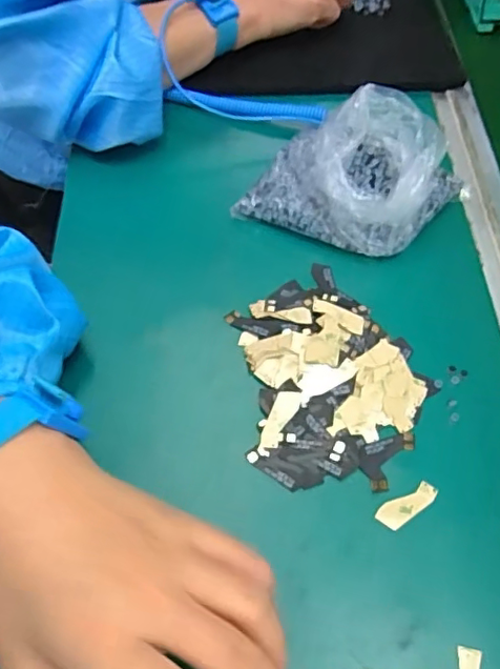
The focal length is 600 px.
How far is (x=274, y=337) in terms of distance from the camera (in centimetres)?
37.8

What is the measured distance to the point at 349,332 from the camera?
1.250ft

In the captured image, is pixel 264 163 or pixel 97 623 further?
pixel 264 163

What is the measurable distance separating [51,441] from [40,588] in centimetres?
6.6

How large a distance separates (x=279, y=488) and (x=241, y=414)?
4.9cm

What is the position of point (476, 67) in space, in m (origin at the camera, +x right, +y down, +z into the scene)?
(0.223, -0.262, 0.587)

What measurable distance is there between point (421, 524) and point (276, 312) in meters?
0.155

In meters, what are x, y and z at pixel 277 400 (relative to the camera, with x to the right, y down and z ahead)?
(0.017, 0.039, 0.356)

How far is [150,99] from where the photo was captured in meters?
0.434

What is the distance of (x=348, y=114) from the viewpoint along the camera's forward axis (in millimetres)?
457

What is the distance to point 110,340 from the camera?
0.390 m

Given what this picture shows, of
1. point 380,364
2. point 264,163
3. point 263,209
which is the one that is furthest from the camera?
point 264,163

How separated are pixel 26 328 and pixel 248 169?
0.236m

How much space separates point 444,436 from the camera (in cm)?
35.2

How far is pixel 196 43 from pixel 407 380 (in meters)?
0.312

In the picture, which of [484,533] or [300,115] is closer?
[484,533]

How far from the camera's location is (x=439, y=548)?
32.1cm

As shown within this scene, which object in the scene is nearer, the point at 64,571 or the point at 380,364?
the point at 64,571

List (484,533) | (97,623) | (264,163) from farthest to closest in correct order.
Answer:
(264,163) → (484,533) → (97,623)

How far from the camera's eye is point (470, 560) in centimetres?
31.7

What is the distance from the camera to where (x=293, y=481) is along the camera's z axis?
338 mm

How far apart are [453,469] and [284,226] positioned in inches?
7.97

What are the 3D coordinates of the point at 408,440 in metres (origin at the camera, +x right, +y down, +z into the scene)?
(0.093, 0.062, 0.350)
